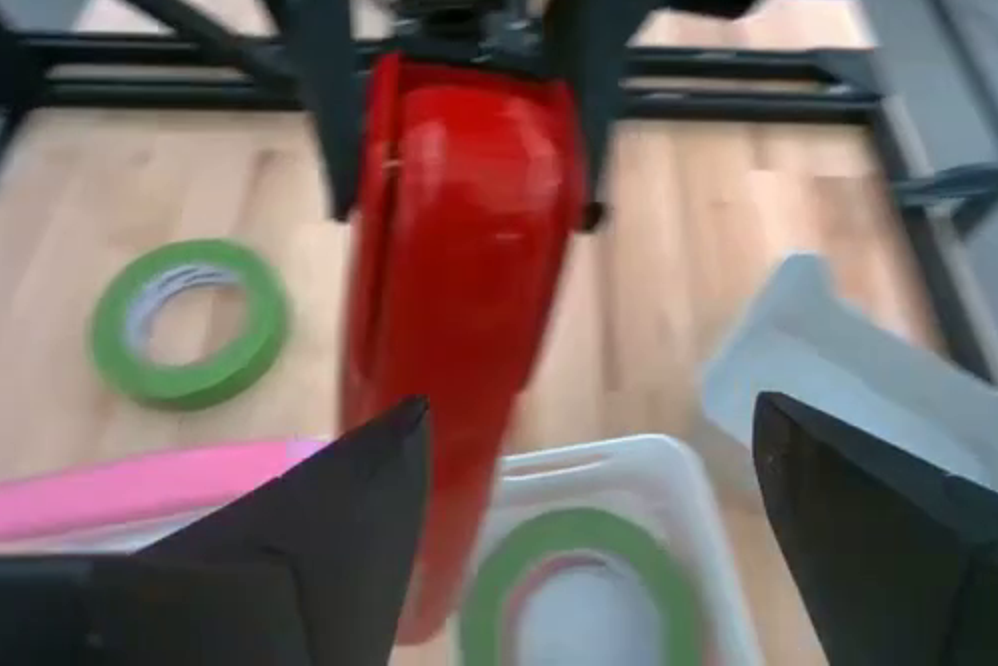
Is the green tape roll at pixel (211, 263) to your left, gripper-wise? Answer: Yep
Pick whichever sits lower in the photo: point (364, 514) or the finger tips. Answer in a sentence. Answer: In the photo, point (364, 514) appears lower than the finger tips.
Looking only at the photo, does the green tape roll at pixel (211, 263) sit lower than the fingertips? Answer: Nope.
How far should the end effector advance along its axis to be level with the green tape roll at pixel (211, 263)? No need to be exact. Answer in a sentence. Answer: Moving straight along its axis, the tool tip reaches the level of the green tape roll at pixel (211, 263) after 339 mm.
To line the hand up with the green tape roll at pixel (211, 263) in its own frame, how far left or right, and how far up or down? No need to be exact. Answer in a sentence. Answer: The alignment correction needed for the green tape roll at pixel (211, 263) in the gripper frame is 240 mm left and 73 mm down.
